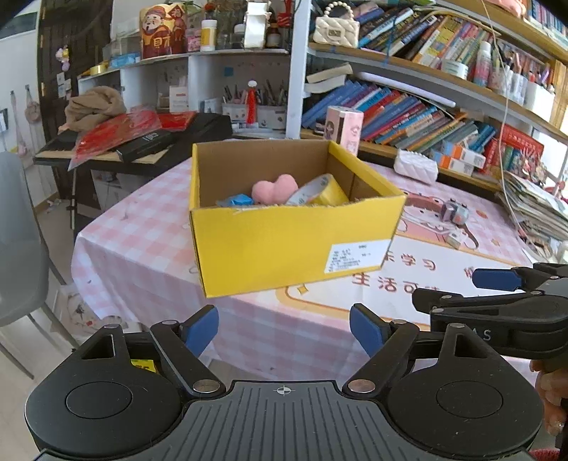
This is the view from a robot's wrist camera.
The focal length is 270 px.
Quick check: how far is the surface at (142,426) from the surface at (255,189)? 40.9 cm
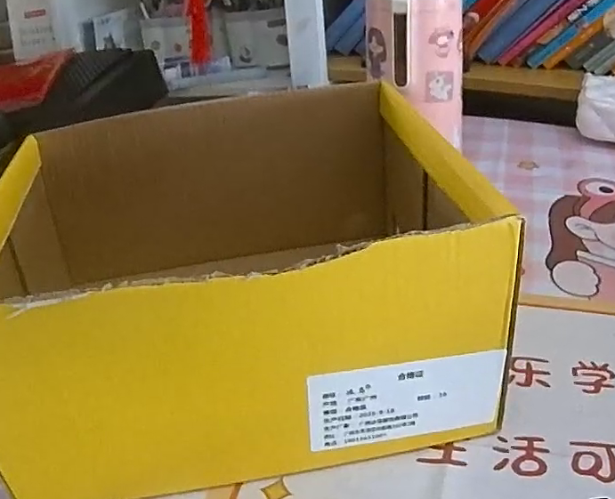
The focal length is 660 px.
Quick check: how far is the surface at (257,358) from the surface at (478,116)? 58.6 cm
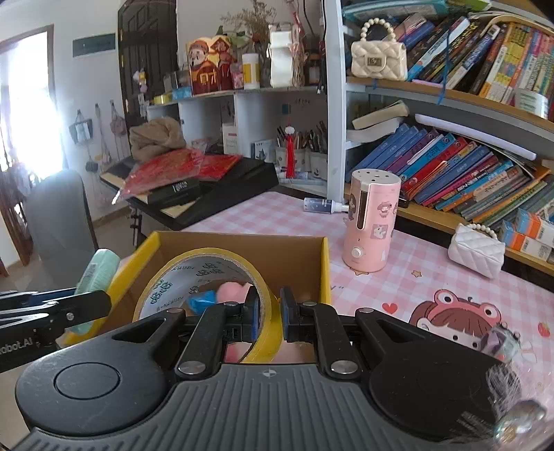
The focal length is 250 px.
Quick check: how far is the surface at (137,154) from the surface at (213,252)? 114.2 cm
